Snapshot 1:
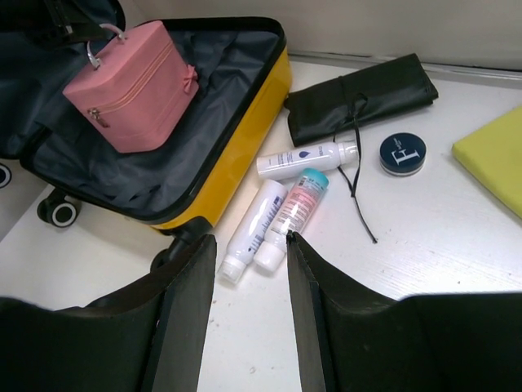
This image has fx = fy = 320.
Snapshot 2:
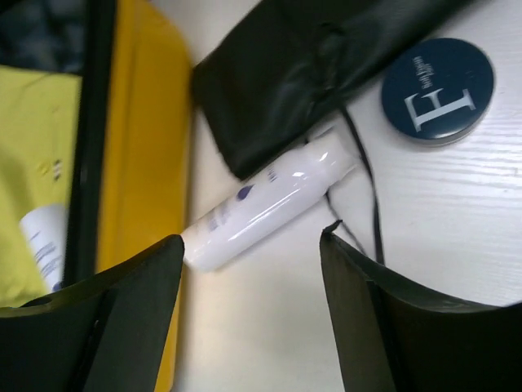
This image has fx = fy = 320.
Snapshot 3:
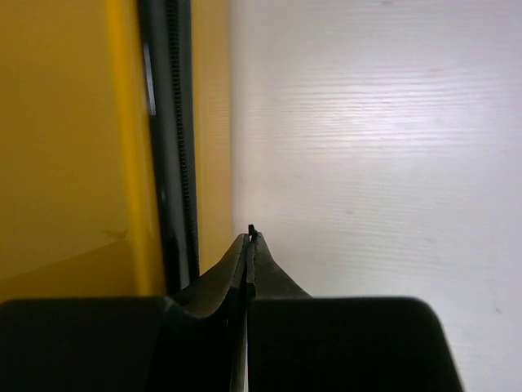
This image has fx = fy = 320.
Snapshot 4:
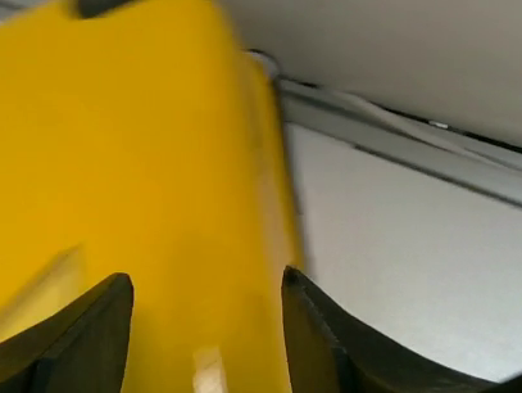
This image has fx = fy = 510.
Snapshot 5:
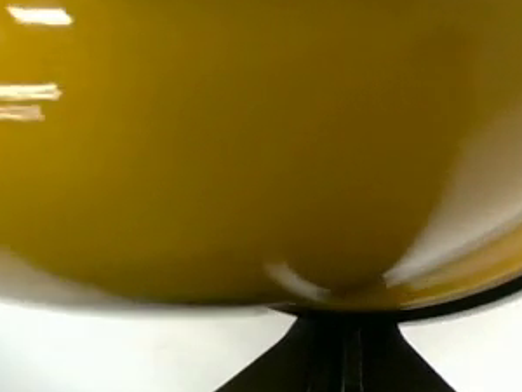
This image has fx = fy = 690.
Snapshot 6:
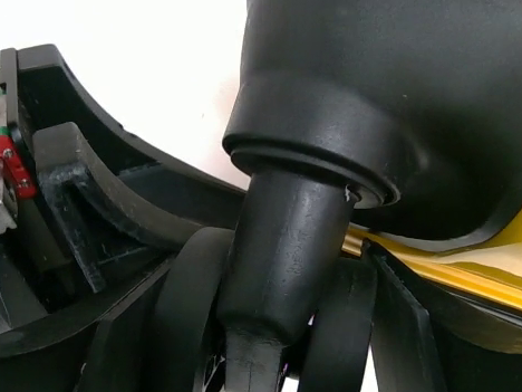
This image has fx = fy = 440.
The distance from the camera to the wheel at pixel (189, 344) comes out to 9.9 centimetres.
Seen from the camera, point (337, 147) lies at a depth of 8.8 centimetres.
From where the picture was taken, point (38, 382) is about 6.2 centimetres away.
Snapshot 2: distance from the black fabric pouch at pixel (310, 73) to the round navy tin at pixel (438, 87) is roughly 8.4 centimetres
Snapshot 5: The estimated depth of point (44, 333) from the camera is 32.4 centimetres.
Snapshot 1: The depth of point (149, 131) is 54.2 centimetres.
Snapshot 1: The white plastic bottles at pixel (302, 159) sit 49.8 centimetres from the camera.
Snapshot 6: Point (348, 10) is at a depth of 9.1 centimetres.
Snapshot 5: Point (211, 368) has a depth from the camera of 28.9 centimetres.
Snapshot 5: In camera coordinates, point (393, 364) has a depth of 9.3 centimetres.
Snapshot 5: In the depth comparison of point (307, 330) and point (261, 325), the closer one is point (307, 330).
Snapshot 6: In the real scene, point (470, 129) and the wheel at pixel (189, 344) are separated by 7.9 centimetres, point to point.
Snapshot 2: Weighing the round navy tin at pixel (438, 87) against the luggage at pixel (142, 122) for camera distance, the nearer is the round navy tin.
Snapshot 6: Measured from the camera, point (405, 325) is 9.0 centimetres away.
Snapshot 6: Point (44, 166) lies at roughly 10.2 centimetres from the camera.
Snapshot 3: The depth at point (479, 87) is 22.3 centimetres.
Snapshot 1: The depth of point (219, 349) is 43.9 centimetres.
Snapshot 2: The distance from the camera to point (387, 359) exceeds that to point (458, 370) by 2.0 centimetres.
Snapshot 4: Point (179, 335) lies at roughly 16.2 centimetres from the camera.
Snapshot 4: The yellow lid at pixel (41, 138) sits 21.5 centimetres from the camera.
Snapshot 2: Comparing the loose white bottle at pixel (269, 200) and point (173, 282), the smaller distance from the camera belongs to point (173, 282).
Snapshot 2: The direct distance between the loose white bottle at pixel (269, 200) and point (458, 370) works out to 18.4 centimetres.
